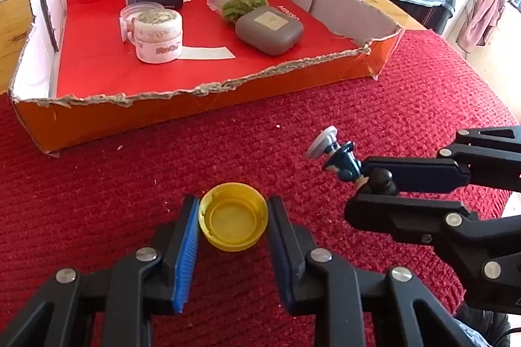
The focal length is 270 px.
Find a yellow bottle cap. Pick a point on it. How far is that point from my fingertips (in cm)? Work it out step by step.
Where the fingertips would meet: pixel (232, 205), depth: about 13.1 cm
Yellow bottle cap: pixel (233, 224), depth: about 11.5 cm
Forward = object depth - fingertip depth = 11.5 - 13.1 = -1.6 cm
Right of the fingertips: about 0.0 cm
Down from the fingertips: about 0.4 cm
Straight-line distance = sqrt(forward^2 + right^2 + down^2) = sqrt((-1.6)^2 + 0.0^2 + 0.4^2) = 1.6 cm
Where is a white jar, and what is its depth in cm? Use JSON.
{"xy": [157, 35], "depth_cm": 17.2}
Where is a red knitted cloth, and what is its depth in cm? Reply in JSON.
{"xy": [10, 227], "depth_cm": 10.5}
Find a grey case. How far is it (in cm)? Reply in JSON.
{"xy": [270, 32], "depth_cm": 20.3}
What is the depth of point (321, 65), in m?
0.165
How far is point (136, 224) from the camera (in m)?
0.122
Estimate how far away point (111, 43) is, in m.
0.203
